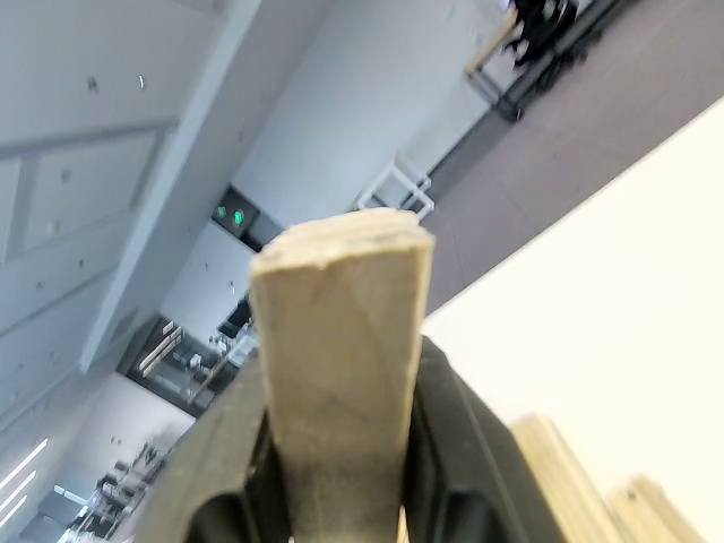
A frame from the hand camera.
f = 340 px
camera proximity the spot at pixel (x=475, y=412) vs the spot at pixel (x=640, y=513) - the spot at pixel (x=475, y=412)
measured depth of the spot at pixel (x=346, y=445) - 6 cm
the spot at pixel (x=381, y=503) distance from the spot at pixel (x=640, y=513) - 20 cm
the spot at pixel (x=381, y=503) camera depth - 7 cm
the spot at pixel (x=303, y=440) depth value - 6 cm
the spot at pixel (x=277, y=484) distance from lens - 6 cm
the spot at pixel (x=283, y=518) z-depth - 6 cm
